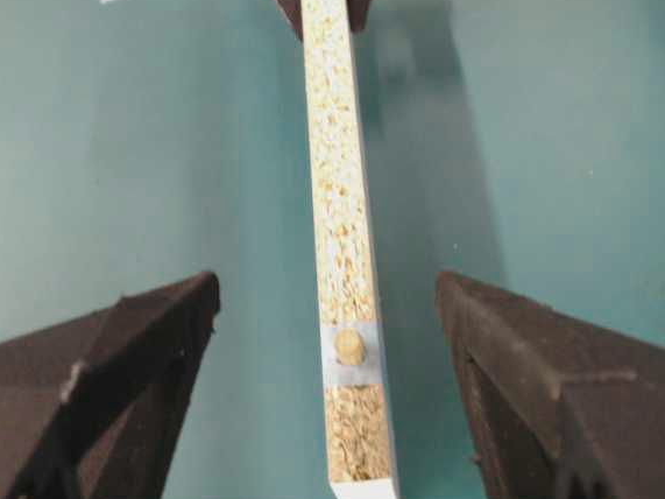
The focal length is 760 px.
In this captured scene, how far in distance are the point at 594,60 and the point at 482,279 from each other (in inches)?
4.31

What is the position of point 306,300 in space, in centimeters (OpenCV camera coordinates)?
(-0.9, 1.8, 26.9)

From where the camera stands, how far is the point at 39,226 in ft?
1.019

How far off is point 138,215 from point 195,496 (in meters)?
0.118

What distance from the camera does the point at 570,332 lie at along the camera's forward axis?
10.6 centimetres

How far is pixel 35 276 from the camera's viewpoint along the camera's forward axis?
0.974ft

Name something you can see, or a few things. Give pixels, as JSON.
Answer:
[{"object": "rod", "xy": [352, 346]}]

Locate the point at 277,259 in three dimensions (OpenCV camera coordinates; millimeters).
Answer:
(-20, 4, 280)

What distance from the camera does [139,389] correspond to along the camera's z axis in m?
0.117

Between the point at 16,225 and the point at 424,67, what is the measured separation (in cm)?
18.2

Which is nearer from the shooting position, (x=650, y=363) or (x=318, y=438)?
(x=650, y=363)

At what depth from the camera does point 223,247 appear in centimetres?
28.7

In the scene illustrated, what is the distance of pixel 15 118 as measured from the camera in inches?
13.74

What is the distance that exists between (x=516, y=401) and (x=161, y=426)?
0.209 ft

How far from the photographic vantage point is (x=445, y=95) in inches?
12.11

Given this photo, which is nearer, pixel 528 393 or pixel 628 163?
pixel 528 393

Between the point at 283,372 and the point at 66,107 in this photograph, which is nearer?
the point at 283,372

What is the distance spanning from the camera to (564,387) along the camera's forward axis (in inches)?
3.49
